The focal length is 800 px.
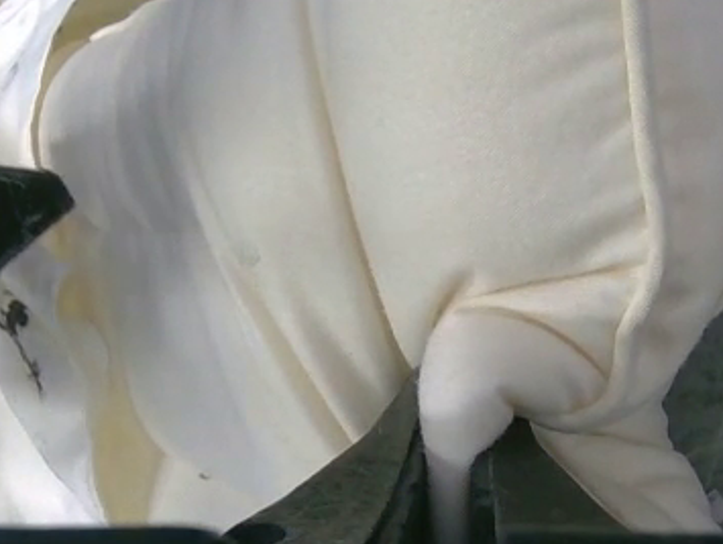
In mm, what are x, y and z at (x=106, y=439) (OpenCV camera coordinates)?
(-71, 48, 239)

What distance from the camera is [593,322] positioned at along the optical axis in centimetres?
10.7

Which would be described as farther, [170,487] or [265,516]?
[170,487]

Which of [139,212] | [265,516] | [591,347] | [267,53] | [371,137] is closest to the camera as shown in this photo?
[265,516]

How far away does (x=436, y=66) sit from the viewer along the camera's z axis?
12.1cm

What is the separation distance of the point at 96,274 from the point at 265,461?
0.303 feet

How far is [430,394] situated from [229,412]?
0.304 feet

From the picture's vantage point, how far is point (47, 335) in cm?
25.4

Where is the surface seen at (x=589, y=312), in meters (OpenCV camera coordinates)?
(0.031, 0.006, 0.107)

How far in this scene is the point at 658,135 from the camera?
10.1 cm

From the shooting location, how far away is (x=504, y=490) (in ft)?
0.286

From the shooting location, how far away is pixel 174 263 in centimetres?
20.4

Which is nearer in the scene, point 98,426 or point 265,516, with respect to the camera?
point 265,516

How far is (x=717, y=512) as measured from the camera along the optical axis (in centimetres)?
20.3

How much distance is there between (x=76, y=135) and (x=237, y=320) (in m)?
0.105

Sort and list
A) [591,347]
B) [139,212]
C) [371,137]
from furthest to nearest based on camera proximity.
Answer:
[139,212] > [371,137] > [591,347]

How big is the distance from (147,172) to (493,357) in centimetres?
12.9

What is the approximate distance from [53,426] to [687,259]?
0.663 feet

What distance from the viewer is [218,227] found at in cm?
17.9

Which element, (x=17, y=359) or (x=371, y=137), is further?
(x=17, y=359)

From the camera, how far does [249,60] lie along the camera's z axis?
164mm

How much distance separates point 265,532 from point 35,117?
0.256 m

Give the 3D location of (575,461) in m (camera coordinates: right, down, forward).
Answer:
(0.030, 0.027, 0.110)
